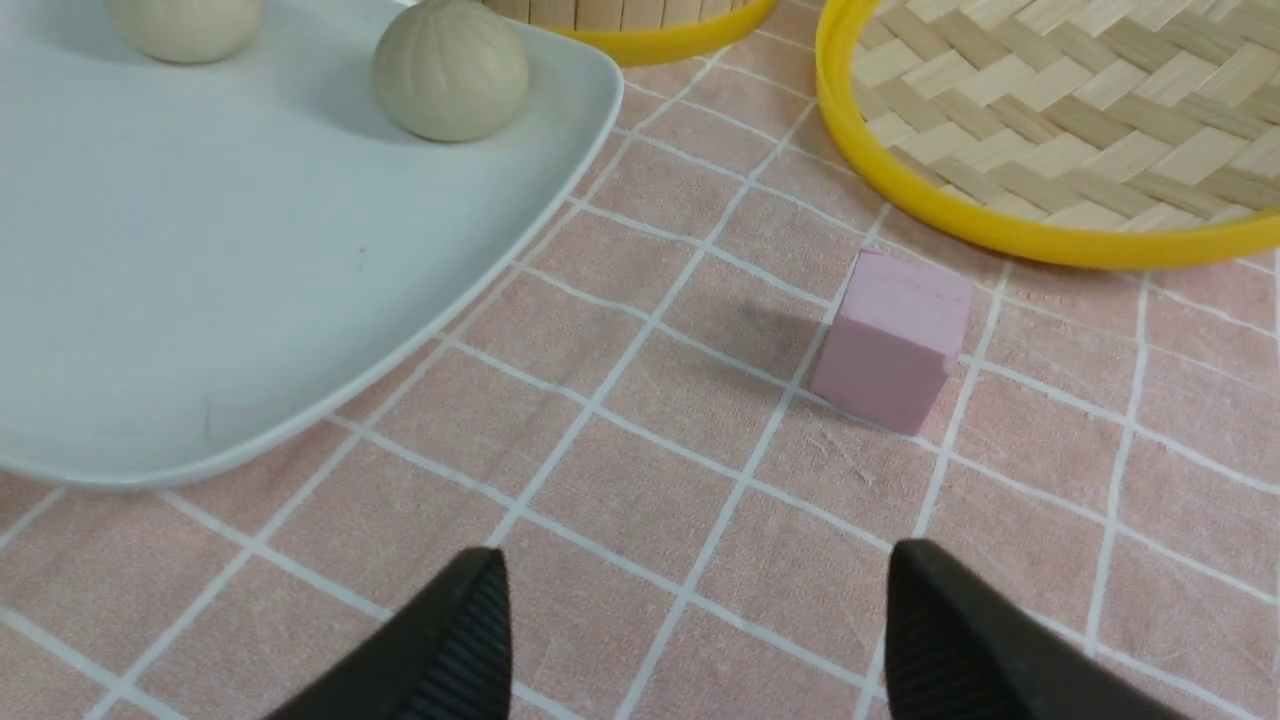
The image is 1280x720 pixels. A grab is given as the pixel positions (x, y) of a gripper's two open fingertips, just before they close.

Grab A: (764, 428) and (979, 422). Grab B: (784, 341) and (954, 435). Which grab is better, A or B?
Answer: B

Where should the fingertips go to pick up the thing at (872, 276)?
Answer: [[791, 323], [970, 393]]

